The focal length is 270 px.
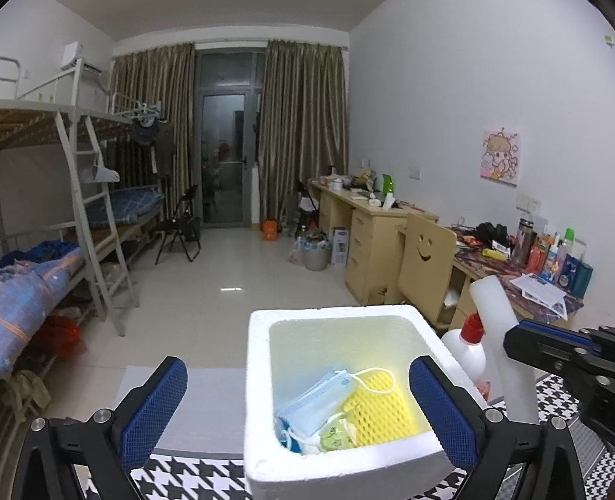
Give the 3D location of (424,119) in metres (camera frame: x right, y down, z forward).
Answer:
(0.958, -1.099, 1.894)

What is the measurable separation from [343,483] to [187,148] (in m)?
3.713

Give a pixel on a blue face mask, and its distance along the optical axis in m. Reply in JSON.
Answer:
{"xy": [317, 406], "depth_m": 0.266}

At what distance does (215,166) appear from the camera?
347.0 cm

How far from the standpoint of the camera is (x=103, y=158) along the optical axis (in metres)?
2.711

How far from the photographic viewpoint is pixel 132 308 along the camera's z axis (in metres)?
1.696

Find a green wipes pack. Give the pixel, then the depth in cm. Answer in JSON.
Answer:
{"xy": [335, 434], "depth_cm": 19.8}

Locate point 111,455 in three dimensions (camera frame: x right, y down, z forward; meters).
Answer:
(-0.052, 0.053, 0.041)

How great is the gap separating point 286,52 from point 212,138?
1586mm

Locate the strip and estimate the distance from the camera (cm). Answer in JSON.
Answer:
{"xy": [501, 325], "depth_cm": 12.1}

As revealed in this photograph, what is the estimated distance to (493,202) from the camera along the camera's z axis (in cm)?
131.3

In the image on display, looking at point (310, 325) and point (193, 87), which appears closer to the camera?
point (310, 325)

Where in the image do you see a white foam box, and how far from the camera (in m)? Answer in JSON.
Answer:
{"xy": [341, 489], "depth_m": 0.118}

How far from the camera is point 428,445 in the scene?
0.121m

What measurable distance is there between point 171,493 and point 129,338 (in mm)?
1601

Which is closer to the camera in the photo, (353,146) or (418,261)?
(418,261)

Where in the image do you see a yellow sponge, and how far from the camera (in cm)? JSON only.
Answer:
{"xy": [379, 413], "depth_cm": 23.5}

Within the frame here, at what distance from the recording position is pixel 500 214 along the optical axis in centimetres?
126.2

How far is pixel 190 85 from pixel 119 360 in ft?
10.866

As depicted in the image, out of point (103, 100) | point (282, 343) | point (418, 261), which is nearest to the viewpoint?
point (282, 343)

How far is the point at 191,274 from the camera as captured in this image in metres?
2.312

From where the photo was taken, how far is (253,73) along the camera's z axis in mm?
3119
